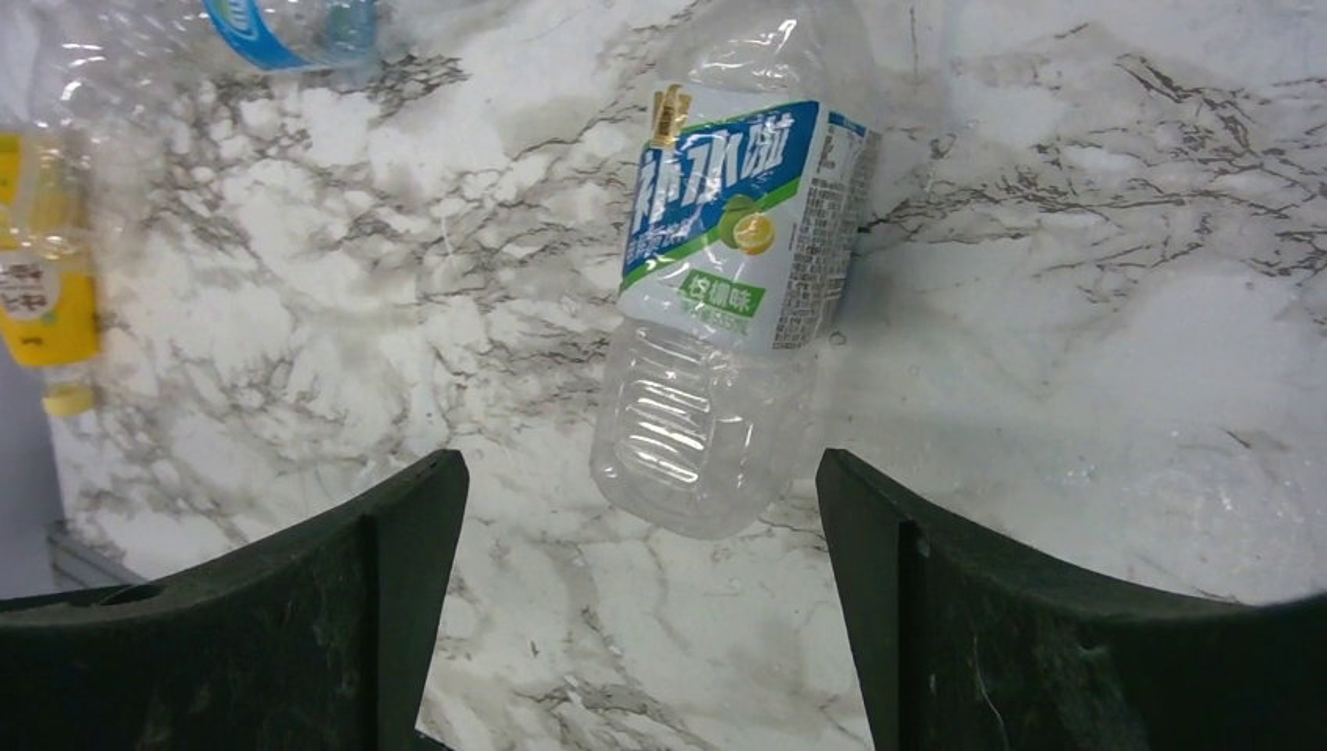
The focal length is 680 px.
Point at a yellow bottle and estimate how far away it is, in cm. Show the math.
Pixel: (47, 293)
Edge pixels: (50, 136), (50, 413)
Apparent size = 413 − 136 = 277 px
Physical size ≈ 21.6 cm
Distance = focal length × physical size / apparent size = 680 × 21.6 / 277 = 53.0 cm
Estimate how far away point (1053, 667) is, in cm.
6.2
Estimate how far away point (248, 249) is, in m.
0.420
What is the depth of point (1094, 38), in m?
0.194
